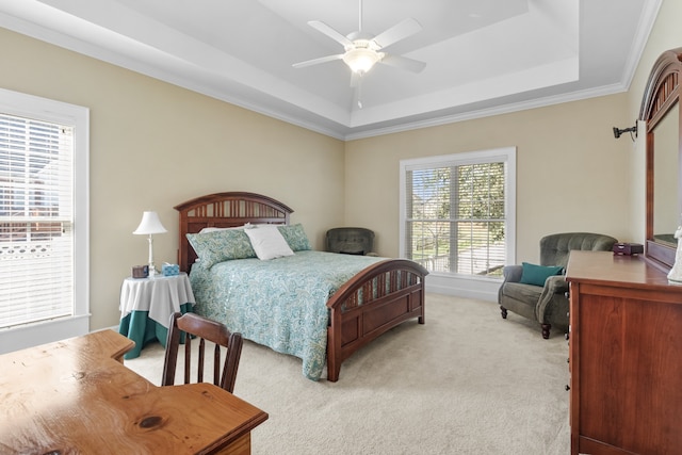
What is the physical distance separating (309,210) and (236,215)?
152 centimetres

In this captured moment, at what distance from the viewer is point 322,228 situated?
19.3ft

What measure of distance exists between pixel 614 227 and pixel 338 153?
14.0 ft

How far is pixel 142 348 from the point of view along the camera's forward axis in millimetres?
3070

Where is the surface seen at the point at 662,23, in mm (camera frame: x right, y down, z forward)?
(2308, -1462, 2385)

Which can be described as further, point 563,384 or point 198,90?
point 198,90

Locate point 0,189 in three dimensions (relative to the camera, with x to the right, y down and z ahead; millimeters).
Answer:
(-2759, -311, 2689)

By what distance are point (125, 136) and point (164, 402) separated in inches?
133

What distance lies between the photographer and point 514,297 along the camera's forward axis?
3.66 meters

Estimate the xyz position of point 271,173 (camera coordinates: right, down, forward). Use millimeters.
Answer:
(-1047, -815, 4977)

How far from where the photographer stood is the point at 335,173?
6164 millimetres

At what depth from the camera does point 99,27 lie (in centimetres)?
281

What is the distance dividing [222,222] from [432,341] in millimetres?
2834

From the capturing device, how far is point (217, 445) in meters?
0.72

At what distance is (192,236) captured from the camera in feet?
11.8

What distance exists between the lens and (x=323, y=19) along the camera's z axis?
3.62 m

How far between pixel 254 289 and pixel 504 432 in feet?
7.00

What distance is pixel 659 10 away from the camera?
2449mm

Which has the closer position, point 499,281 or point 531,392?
point 531,392

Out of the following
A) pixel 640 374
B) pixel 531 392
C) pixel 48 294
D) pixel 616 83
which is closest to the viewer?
pixel 640 374

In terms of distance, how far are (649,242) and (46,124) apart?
480 cm

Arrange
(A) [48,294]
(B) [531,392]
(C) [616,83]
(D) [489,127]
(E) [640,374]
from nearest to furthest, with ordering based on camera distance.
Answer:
1. (E) [640,374]
2. (B) [531,392]
3. (A) [48,294]
4. (C) [616,83]
5. (D) [489,127]

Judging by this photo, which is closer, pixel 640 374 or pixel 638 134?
pixel 640 374
